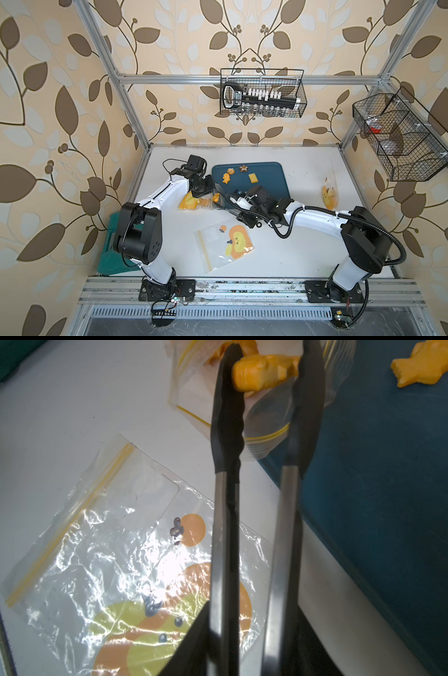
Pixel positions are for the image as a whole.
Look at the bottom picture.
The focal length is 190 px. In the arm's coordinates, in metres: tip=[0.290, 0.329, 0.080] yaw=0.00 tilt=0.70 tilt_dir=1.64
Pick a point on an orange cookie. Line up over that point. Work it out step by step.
Orange cookie: at (264, 370)
Where the gripper would land: (247, 612)
Error right in the picture ≈ 0.010 m
Error up in the picture ≈ 0.110 m
Picture right, in the arm's axes = (cos(yaw), sin(yaw)) = (cos(0.00), sin(0.00)) = (1.000, 0.000)
Picture up, in the arm's axes = (-sin(yaw), cos(yaw)) = (0.000, 1.000)
Move = error right * picture right + error up * picture up = 0.010 * (1.000, 0.000) + 0.110 * (0.000, 1.000) = (0.010, 0.110) m
New position = tip + move = (0.290, 0.329) + (0.010, 0.110) = (0.300, 0.439) m
Length of the move = sqrt(0.010^2 + 0.110^2) = 0.110 m
Already lined up (within 0.02 m)? 0.110 >= 0.02, so no
